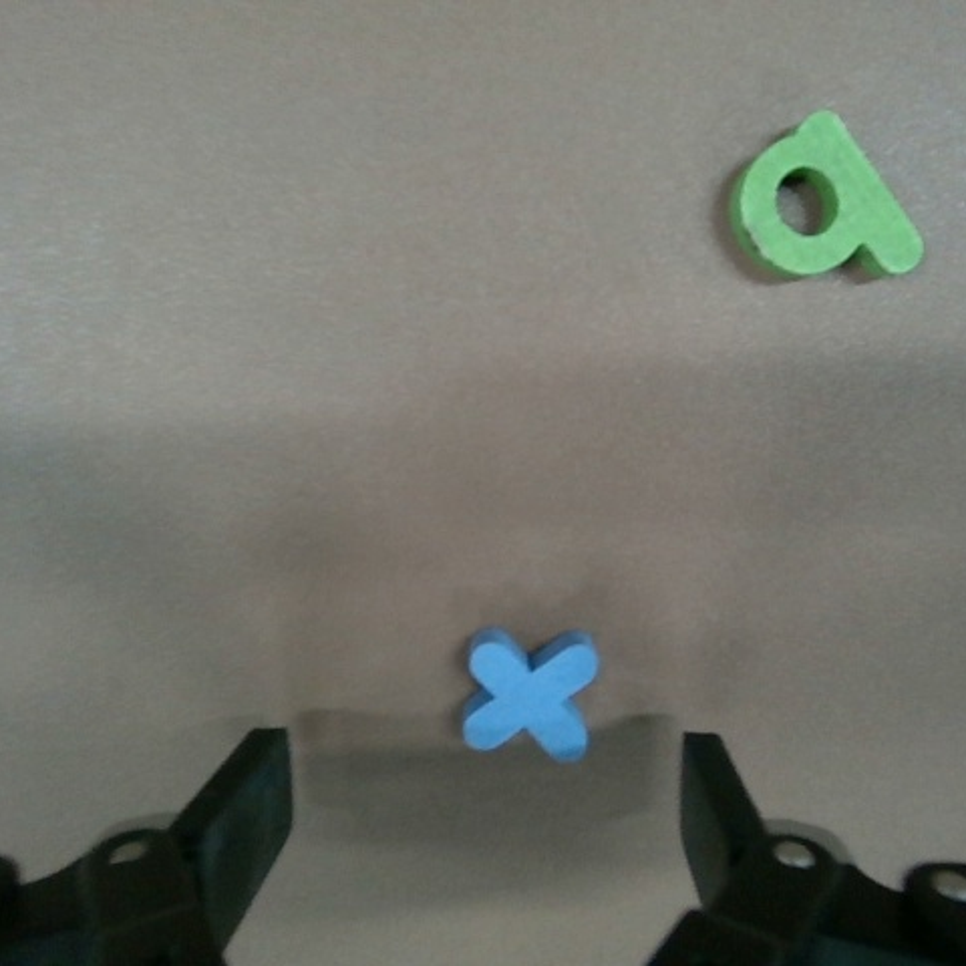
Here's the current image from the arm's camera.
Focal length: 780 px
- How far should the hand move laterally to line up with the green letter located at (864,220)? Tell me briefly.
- Looks like 6.7 cm to the right.
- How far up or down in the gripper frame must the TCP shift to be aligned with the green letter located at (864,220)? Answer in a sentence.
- Offset is 11.1 cm up.
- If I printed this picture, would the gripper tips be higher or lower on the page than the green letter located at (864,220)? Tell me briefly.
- The gripper tips are lower in the picture.
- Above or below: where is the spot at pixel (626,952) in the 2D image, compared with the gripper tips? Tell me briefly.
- The spot at pixel (626,952) appears below the gripper tips in the 2D image.
